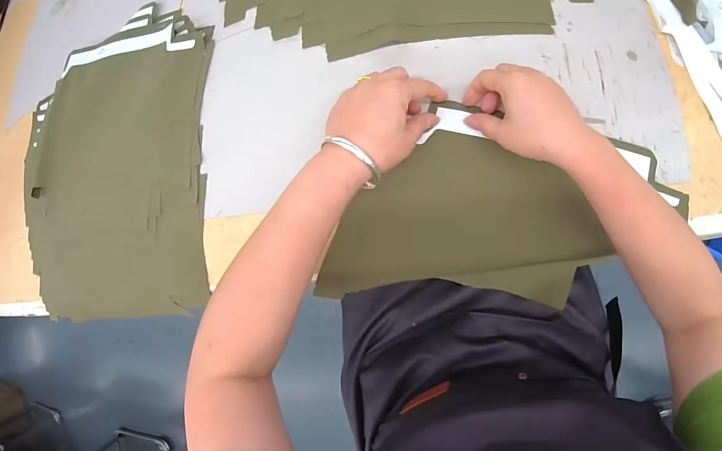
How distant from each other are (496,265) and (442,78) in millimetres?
196

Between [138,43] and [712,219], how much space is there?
2.493ft

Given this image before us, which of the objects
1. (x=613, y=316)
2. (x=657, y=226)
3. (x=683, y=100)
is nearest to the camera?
(x=657, y=226)

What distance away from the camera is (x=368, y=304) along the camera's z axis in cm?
50.5

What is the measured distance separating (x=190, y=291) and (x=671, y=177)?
1.772 ft

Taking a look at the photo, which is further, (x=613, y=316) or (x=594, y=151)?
(x=613, y=316)

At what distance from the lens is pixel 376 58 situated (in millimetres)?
385

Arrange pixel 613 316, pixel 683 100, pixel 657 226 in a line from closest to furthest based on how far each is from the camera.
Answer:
pixel 657 226 → pixel 683 100 → pixel 613 316

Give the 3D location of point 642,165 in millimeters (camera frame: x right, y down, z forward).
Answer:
(277, -65, 310)

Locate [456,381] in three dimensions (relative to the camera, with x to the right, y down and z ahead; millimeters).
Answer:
(104, 176, 402)

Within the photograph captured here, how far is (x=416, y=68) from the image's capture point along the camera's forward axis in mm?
375

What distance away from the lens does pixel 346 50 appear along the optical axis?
0.391 metres

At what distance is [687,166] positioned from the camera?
0.299 metres

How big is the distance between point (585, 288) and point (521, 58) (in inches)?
12.28

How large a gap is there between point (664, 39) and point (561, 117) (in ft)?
0.805

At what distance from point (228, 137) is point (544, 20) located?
0.374 meters

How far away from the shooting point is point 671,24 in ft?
1.004

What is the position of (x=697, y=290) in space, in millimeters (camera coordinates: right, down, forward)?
(249, 47, 206)

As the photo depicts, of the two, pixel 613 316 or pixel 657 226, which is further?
pixel 613 316

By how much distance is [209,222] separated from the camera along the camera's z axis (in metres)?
0.411

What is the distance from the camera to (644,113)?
12.40 inches

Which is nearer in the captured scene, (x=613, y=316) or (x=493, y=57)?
(x=493, y=57)

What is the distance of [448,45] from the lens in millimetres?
372
